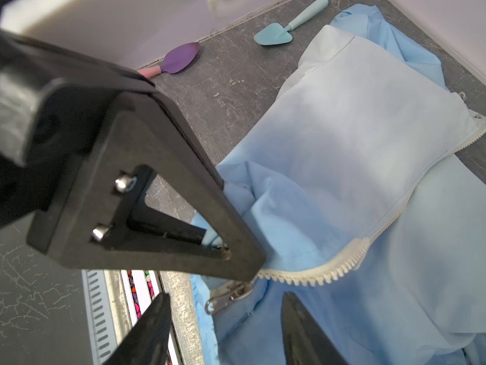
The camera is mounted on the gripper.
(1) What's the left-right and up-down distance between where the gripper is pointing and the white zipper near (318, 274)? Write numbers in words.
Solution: Forty-one millimetres to the right; eight millimetres up
